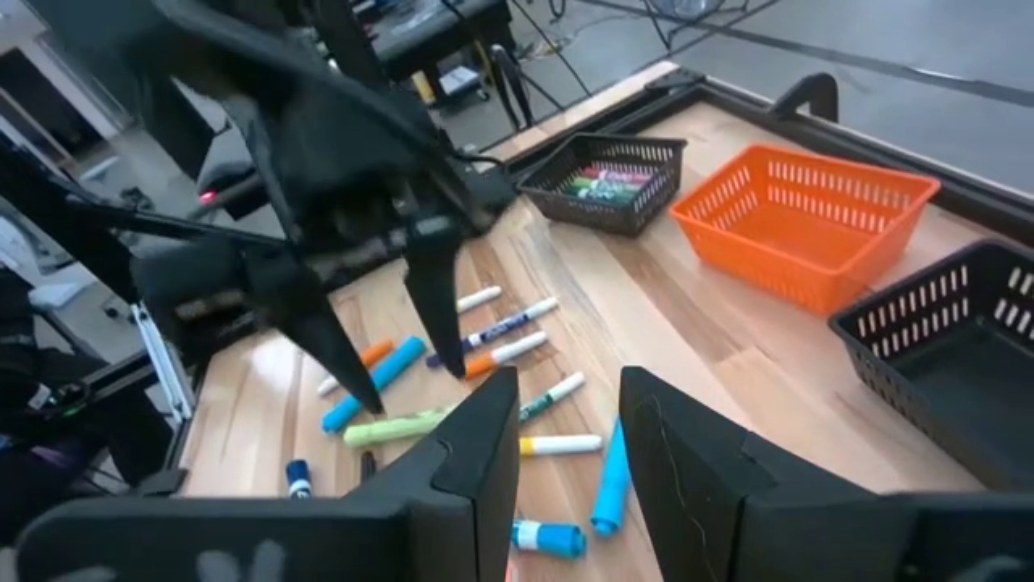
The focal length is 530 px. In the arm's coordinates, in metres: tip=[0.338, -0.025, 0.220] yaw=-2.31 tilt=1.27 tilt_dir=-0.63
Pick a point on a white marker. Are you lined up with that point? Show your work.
White marker: pixel (575, 443)
Where the gripper would land if lowered vertically: below the image
Offset right in the image ≈ -0.050 m
Offset up in the image ≈ 0.148 m
Image right, in the arm's axes = (cos(yaw), sin(yaw)) = (cos(-2.31), sin(-2.31)) = (-0.674, -0.739)
Image up, in the arm's axes = (-sin(yaw), cos(yaw)) = (0.739, -0.674)
Move = offset right × image right + offset up × image up = -0.050 × (-0.674, -0.739) + 0.148 × (0.739, -0.674) = (0.143, -0.063) m
New position = tip + move = (0.338, -0.025) + (0.143, -0.063) = (0.481, -0.088) m
Length of the move = √(0.143² + (-0.063)²) = 0.156 m
Lined up (within 0.02 m)? 0.156 ≥ 0.02, so no
